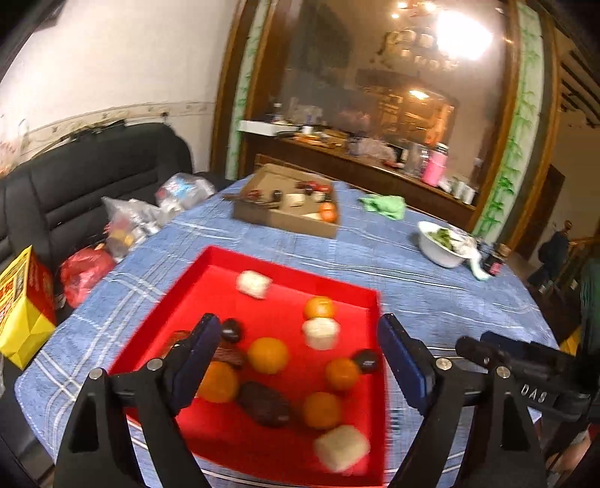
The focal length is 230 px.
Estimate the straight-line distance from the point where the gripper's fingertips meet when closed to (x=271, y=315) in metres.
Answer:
0.14

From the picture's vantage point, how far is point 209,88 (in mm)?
1211

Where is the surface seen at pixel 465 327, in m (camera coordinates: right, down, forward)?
(0.275, 0.124, 0.294)

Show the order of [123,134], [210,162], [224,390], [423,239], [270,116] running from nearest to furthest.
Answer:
[224,390], [423,239], [123,134], [270,116], [210,162]

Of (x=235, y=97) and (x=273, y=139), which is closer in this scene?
(x=273, y=139)

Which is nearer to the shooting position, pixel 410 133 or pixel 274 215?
pixel 274 215

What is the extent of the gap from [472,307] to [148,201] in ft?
3.88

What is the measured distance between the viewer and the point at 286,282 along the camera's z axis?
29.8 cm

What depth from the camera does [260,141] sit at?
108.1 centimetres

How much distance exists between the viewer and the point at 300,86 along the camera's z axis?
1042 millimetres

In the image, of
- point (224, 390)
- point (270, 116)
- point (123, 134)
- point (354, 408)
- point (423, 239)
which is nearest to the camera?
point (224, 390)

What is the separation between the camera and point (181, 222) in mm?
365

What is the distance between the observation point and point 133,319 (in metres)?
0.20

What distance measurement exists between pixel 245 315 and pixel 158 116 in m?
1.36

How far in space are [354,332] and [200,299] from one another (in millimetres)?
189

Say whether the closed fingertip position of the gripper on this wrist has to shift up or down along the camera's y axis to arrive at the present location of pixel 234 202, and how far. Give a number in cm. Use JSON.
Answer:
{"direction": "up", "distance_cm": 12.5}

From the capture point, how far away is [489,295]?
38.8 cm

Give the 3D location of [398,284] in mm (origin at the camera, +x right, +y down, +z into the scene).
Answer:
(164, 53, 356)

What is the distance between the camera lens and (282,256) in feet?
1.18

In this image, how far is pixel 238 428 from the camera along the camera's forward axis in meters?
0.14

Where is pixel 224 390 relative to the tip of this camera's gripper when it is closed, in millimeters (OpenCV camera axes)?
(-59, 75, 22)

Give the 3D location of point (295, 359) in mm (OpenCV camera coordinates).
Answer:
(-4, 108, 218)

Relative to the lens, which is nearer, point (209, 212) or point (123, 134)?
point (209, 212)

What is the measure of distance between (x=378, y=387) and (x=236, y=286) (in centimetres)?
20.3

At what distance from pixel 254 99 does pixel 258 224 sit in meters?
0.99

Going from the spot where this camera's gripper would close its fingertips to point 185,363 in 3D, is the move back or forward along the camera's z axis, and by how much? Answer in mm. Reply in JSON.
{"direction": "back", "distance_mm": 60}

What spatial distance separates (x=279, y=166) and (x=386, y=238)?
0.37 m
